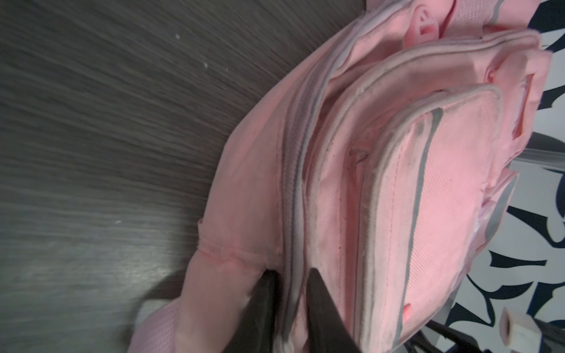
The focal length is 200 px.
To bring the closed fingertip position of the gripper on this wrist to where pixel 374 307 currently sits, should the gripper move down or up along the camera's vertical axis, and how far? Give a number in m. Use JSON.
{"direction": "down", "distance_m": 0.031}

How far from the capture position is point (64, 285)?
0.09m

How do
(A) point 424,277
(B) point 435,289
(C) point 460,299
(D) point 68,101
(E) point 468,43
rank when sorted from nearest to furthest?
(D) point 68,101 < (E) point 468,43 < (A) point 424,277 < (B) point 435,289 < (C) point 460,299

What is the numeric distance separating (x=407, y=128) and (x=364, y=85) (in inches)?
1.13

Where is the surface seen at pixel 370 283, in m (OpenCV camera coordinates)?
(0.049, 0.064, 0.119)

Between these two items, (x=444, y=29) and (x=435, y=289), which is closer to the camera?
(x=444, y=29)

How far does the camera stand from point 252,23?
0.355ft

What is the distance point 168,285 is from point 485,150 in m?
0.24

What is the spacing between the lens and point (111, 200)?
9.2 cm

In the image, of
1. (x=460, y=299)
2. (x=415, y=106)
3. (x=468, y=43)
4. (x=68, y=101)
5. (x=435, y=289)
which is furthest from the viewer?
(x=460, y=299)

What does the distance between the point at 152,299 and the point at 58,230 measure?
56 mm

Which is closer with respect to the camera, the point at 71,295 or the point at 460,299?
the point at 71,295

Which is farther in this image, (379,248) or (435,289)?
(435,289)

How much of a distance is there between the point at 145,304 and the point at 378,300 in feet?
0.45

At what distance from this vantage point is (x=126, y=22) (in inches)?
3.21

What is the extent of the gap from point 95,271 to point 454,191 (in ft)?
0.74

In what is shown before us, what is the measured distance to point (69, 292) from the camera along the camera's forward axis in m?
0.09

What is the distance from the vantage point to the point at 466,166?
14.9 centimetres

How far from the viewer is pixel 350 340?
5.7 centimetres

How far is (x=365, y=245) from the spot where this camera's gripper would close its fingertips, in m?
0.05

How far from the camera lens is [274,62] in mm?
119

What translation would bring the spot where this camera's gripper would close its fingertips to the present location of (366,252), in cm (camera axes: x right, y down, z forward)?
(4.5, -0.7, 1.8)

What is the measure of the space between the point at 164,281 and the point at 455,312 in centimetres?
87.6

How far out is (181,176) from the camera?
0.11 m

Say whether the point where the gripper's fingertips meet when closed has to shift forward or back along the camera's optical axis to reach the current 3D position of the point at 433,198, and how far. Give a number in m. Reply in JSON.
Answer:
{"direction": "forward", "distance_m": 0.041}

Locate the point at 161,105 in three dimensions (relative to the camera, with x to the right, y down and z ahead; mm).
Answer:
(-60, -29, 94)

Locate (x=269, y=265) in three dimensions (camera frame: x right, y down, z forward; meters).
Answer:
(-0.008, 0.039, 0.086)
